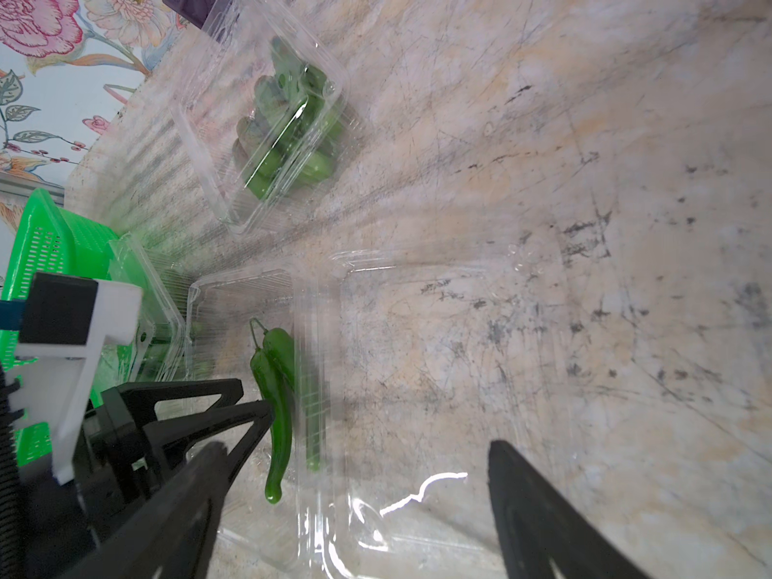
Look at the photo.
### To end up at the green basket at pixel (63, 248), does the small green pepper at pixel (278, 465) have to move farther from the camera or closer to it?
farther

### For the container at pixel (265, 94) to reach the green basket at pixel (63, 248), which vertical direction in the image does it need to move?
down

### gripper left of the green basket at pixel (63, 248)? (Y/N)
N

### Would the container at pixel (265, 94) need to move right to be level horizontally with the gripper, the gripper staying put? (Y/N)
Y

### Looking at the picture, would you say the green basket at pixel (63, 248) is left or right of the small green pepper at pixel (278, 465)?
left

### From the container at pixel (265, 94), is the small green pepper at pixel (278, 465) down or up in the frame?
down

